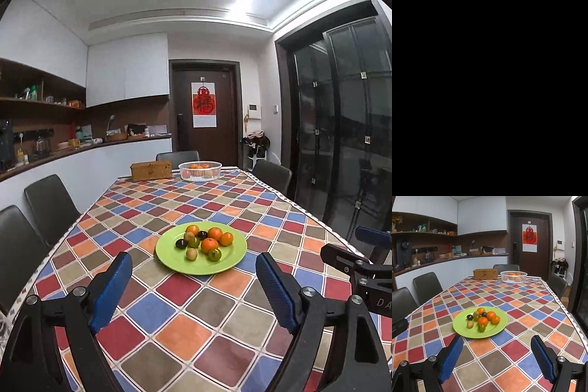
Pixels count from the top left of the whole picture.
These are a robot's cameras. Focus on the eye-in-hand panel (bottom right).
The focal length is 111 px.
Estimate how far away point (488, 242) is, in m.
2.08
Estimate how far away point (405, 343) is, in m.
0.31
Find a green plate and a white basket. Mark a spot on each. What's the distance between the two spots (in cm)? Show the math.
Green plate: at (463, 333), depth ≈ 36.0 cm
White basket: at (511, 280), depth ≈ 95.6 cm
Difference across the image ≈ 39.9 cm
Depth difference = 95.6 − 36.0 = 59.6 cm
Distance = √(difference across the image² + depth difference²) = √(39.9² + 59.6²) = 71.7 cm
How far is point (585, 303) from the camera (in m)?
1.40
